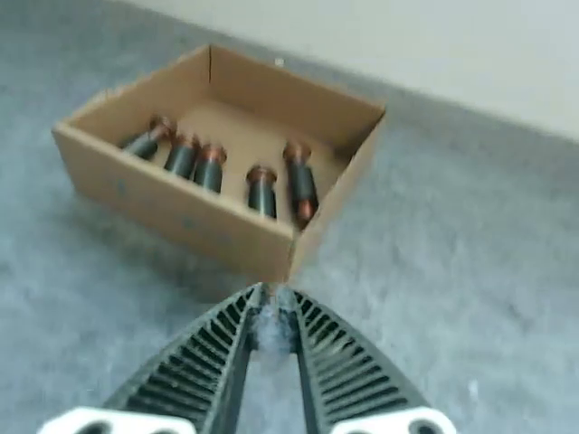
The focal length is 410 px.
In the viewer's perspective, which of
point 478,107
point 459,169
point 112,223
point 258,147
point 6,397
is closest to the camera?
point 6,397

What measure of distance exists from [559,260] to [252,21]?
1.216 feet

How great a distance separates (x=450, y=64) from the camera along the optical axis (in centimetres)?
40.3

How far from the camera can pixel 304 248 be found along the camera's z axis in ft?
0.740

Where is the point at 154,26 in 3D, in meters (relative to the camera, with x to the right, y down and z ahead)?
(-0.158, -0.207, 0.443)

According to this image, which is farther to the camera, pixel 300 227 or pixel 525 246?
pixel 525 246

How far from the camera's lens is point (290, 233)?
0.631 ft

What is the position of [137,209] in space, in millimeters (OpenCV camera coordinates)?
(-95, -5, 237)

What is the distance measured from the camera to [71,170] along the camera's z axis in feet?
0.808

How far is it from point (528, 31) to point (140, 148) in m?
0.342

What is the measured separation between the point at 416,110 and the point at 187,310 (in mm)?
302

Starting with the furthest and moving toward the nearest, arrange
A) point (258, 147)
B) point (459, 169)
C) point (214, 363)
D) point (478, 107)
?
1. point (478, 107)
2. point (459, 169)
3. point (258, 147)
4. point (214, 363)

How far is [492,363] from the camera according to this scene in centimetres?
22.2

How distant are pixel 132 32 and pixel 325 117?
0.252 m

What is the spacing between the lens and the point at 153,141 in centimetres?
28.5

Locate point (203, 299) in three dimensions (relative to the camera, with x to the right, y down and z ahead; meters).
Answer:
(-0.053, 0.045, 0.221)

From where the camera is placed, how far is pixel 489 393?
8.27 inches

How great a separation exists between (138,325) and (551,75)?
402 mm

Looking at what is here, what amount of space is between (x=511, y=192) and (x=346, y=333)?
288mm

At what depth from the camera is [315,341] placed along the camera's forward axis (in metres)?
0.103

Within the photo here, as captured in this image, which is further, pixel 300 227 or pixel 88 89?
pixel 88 89

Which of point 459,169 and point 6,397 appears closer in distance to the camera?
point 6,397

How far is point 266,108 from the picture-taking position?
0.336 metres
